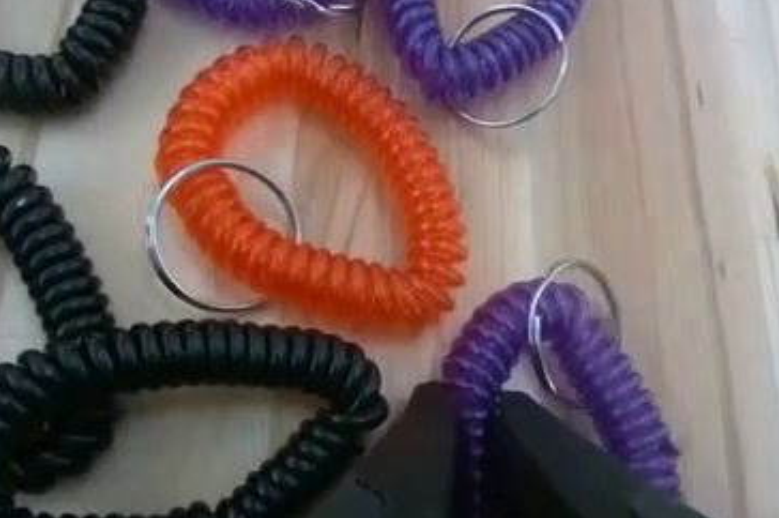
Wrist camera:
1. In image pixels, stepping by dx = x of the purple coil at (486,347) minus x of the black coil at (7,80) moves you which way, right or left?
right
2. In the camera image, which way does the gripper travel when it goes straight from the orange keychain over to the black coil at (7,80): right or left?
left
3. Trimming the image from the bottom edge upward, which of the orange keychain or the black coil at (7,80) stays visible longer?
the black coil
